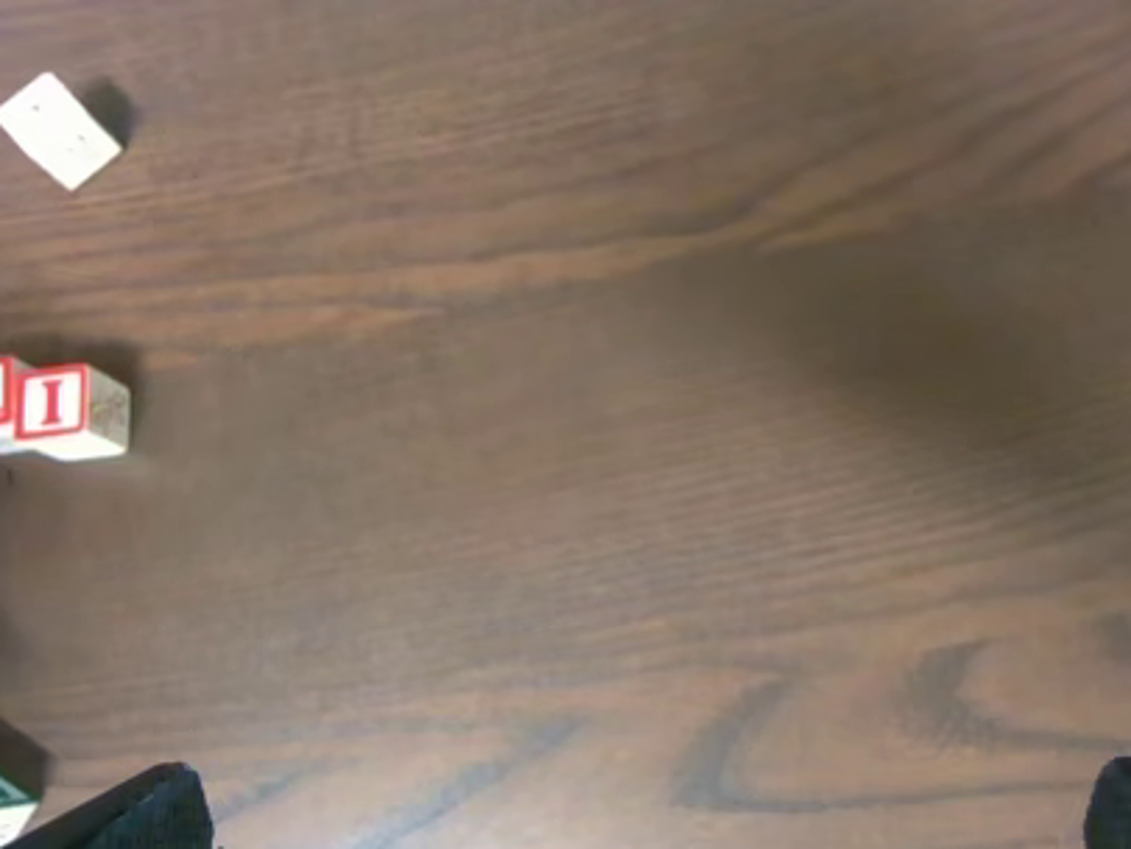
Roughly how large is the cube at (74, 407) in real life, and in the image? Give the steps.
True size ~ 3.9 cm
Endpoints: (74, 364), (74, 459)
Size in the image = 459 - 364 = 95 px
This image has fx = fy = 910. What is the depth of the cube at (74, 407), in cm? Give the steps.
Distance from the camera = focal length * true size / size in the image = 910 * 3.9 / 95 = 37.4 cm
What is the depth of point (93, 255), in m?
0.408
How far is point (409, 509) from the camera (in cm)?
37.5
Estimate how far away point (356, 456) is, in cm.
38.2
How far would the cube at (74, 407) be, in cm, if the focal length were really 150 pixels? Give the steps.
Distance from the camera = focal length * true size / size in the image = 150 * 3.9 / 95 = 6.2 cm
